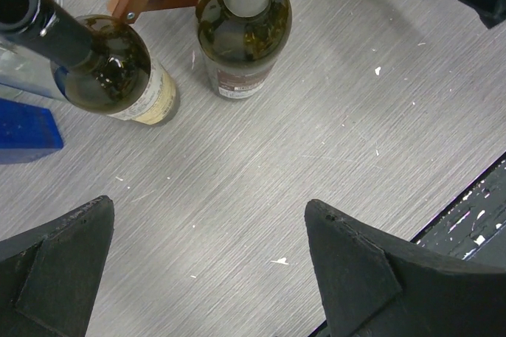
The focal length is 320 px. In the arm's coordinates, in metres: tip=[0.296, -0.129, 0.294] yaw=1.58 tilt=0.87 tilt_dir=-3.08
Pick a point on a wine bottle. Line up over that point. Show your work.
Wine bottle: pixel (242, 10)
Where the gripper would land: (222, 177)
Offset right in the image ≈ 0.018 m
Offset up in the image ≈ 0.110 m
Image right, in the arm's axes = (cos(yaw), sin(yaw)) = (cos(1.58), sin(1.58)) = (-0.009, 1.000)
Image up, in the arm's axes = (-sin(yaw), cos(yaw)) = (-1.000, -0.009)
Move = offset right × image right + offset up × image up = 0.018 × (-0.009, 1.000) + 0.110 × (-1.000, -0.009) = (-0.110, 0.017) m
Target = tip + move = (0.296, -0.129) + (-0.110, 0.017) = (0.186, -0.112) m
Distance to move = √((-0.110)² + 0.017²) = 0.111 m
Lined up already (within 0.02 m)? 0.111 ≥ 0.02, so no
